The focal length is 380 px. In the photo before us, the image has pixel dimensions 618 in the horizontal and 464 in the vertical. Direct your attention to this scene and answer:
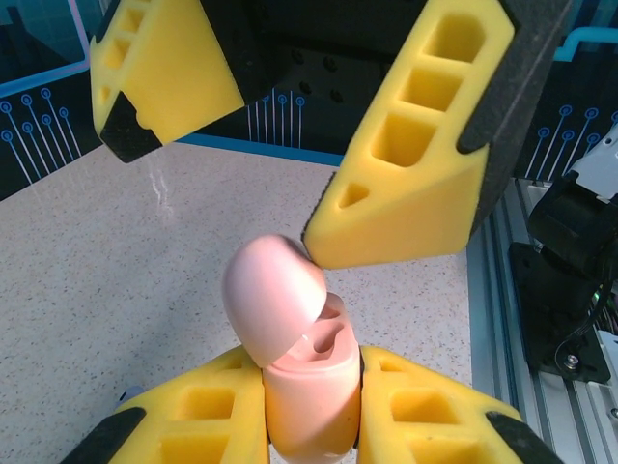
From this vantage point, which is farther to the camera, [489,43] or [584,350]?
[584,350]

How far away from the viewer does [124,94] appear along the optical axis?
4.48 inches

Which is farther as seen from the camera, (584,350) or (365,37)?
(584,350)

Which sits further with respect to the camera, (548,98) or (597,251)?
(548,98)

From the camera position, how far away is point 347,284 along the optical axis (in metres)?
0.453

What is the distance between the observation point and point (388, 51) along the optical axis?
12.7cm

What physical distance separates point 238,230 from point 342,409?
1.574 feet

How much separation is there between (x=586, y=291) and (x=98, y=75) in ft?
1.484

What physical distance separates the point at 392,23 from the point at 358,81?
2.6 centimetres

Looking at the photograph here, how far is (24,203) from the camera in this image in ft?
1.919

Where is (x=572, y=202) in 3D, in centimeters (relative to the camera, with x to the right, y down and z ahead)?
(24.3, -2.7, 34.3)

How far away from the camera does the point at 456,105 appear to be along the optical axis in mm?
69

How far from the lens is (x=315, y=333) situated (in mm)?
79

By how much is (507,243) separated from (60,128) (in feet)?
2.504

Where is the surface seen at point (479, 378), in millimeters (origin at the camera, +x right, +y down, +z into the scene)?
(164, 141, 358)

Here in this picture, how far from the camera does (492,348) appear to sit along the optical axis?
388 millimetres

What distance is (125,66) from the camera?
114 millimetres

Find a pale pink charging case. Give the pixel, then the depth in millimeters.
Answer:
[307, 391], 67 millimeters
